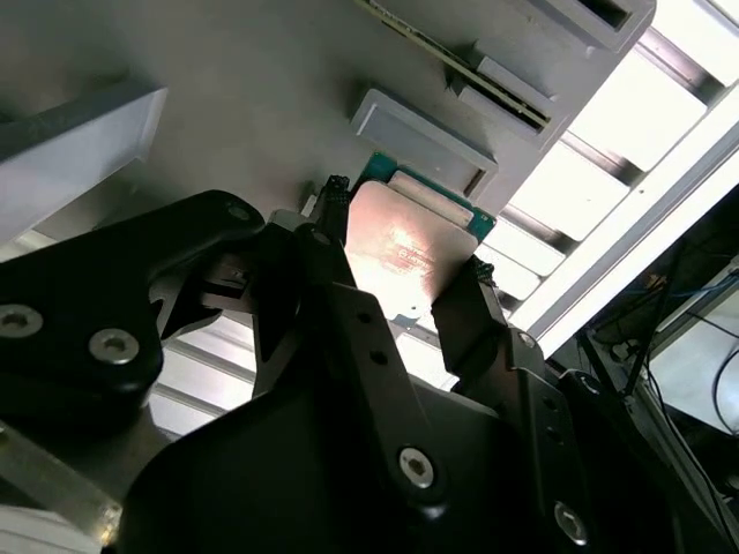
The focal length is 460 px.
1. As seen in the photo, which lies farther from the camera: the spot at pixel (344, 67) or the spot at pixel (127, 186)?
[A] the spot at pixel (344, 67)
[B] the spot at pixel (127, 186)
B
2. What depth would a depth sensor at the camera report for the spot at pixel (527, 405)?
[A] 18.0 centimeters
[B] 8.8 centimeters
B
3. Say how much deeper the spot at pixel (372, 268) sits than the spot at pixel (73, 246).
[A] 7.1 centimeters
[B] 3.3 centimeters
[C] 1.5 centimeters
A
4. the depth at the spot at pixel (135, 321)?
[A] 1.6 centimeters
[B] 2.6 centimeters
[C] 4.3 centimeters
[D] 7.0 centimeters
D
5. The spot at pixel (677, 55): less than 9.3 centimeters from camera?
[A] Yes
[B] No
B
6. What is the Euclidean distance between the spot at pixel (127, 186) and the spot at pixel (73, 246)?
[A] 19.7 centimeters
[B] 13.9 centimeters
B
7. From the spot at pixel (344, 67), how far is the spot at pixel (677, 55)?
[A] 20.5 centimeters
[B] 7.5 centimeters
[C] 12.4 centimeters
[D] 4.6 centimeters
C
